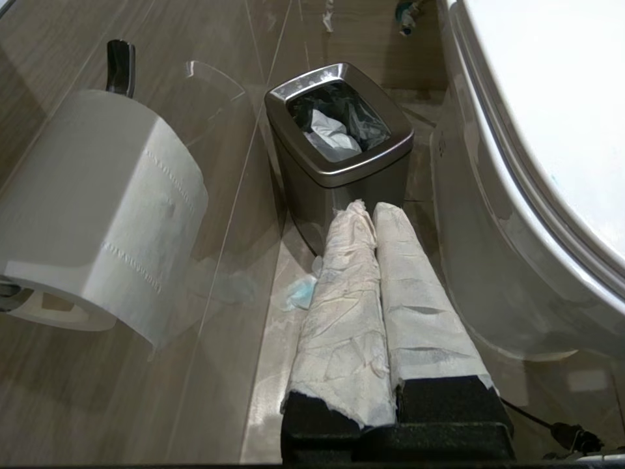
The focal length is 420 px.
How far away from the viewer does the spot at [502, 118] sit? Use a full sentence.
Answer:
The estimated depth of the spot at [502, 118] from the camera is 407 millimetres.
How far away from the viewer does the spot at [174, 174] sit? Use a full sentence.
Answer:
The estimated depth of the spot at [174, 174] from the camera is 212 millimetres.
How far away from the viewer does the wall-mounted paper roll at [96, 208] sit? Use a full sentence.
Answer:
The estimated depth of the wall-mounted paper roll at [96, 208] from the camera is 173 millimetres.
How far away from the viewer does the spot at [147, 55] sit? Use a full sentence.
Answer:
The estimated depth of the spot at [147, 55] from the camera is 328 millimetres.
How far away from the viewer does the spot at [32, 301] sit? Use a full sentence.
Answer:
The estimated depth of the spot at [32, 301] from the camera is 169 millimetres.
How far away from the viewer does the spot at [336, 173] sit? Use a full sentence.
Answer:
The estimated depth of the spot at [336, 173] from the camera is 546 millimetres.
